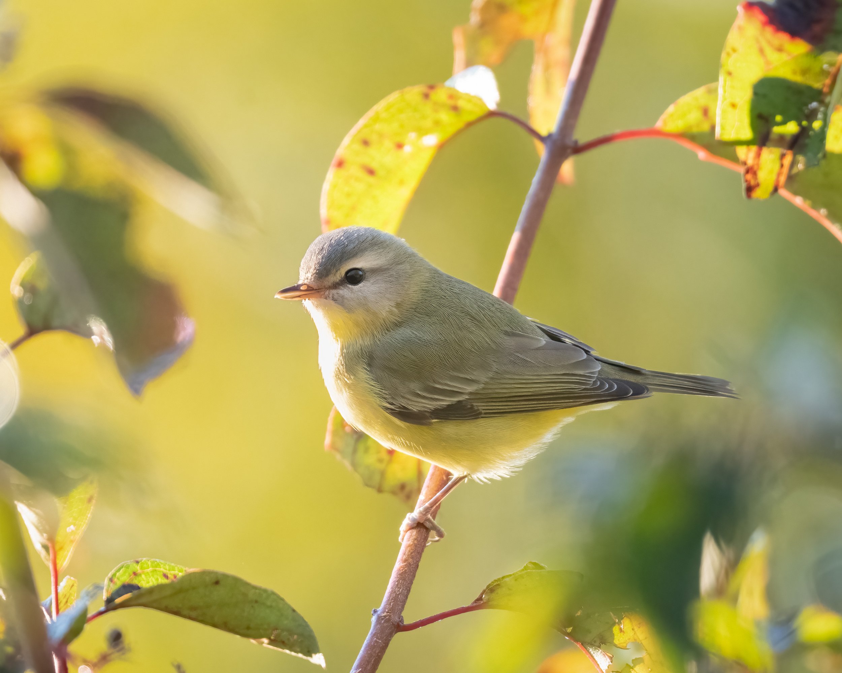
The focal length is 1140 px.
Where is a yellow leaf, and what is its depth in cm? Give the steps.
Position in the image: (393, 155)
Edges: (322, 227), (455, 89)
Span in pixels = √((455 − 322)² + (227 − 89)²) = 192 px
Physical span ≈ 4.6 cm
Depth = focal length × physical span ÷ span in pixels = 1140 × 4.6 ÷ 192 = 27.3 cm
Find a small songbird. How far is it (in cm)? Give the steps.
Position in the image: (450, 362)
Edges: (275, 294), (733, 395)
Span in pixels = √((733 − 275)² + (395 − 294)²) = 469 px
Physical span ≈ 13.4 cm
Depth = focal length × physical span ÷ span in pixels = 1140 × 13.4 ÷ 469 = 32.6 cm
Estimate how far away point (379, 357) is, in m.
0.33
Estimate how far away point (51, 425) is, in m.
0.15
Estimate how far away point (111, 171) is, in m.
0.17
